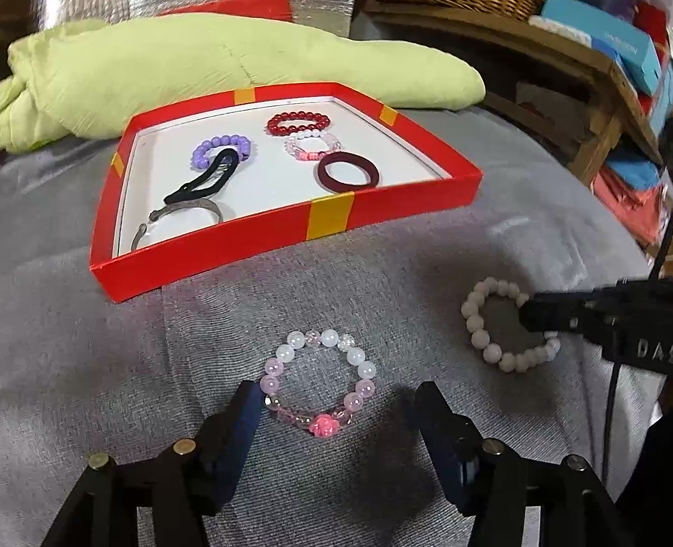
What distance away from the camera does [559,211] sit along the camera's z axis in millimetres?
271

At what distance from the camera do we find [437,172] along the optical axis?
0.251 meters

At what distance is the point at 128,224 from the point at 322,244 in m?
0.139

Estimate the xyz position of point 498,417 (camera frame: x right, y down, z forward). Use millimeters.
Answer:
(76, 65, 117)

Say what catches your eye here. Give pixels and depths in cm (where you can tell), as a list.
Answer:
- pink bracelet [322, 380]
- red box [336, 216]: 17.5 cm

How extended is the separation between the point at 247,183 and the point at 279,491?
0.197 m

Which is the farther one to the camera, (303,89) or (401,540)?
(303,89)

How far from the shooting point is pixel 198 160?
0.224 m

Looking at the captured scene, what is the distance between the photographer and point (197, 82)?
29.3 cm

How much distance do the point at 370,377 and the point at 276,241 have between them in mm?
91

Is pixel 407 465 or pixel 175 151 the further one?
pixel 175 151

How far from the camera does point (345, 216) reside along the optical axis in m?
0.179

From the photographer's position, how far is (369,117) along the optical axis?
321mm

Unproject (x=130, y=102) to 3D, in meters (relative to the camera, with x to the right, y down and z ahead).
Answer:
(-0.244, -0.215, 0.265)

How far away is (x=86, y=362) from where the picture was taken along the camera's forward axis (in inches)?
4.37

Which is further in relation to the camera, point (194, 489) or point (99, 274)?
point (99, 274)

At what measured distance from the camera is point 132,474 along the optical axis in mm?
56

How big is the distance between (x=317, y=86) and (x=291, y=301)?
0.334 m
